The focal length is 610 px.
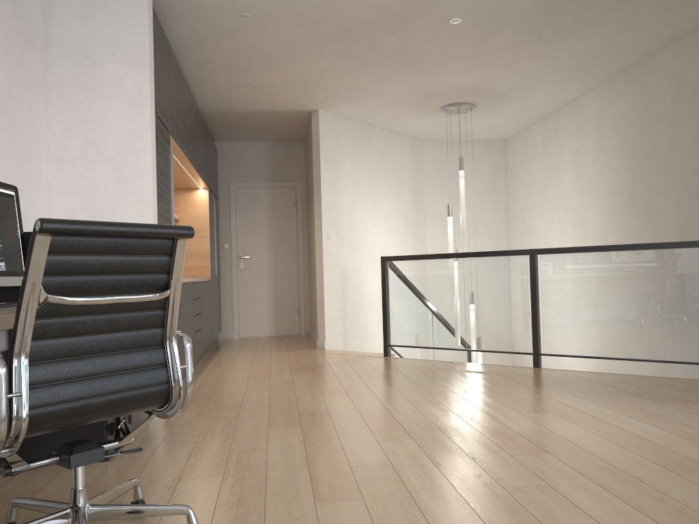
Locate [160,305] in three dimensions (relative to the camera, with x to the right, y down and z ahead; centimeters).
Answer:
(-58, 13, 185)

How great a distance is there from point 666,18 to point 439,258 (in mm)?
2623

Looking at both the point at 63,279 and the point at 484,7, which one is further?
the point at 484,7

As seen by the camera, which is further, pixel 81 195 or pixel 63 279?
pixel 81 195

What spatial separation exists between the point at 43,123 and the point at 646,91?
491cm

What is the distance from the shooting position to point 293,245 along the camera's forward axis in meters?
8.34

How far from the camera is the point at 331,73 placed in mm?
5606

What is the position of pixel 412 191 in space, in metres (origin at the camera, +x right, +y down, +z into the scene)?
(0.87, -0.97, 8.34)

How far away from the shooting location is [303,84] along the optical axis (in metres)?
5.92

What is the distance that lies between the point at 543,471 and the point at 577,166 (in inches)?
195

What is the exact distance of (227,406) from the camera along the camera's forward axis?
3.93 meters

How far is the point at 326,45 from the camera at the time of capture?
492cm

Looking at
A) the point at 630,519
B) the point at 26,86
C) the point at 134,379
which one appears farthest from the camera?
the point at 26,86

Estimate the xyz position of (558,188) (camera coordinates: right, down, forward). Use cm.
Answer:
(248, -87, 719)

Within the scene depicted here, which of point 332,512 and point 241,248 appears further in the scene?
point 241,248

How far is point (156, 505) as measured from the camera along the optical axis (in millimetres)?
1823

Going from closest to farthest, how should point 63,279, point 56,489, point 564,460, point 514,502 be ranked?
point 63,279 → point 514,502 → point 56,489 → point 564,460

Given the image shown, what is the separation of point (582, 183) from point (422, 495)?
5.21 metres

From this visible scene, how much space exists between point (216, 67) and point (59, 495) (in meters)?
3.99

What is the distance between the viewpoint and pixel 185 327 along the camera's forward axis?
4912 millimetres

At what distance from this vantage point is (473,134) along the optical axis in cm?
827

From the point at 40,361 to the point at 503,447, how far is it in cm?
207

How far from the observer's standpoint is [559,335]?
5.00 meters
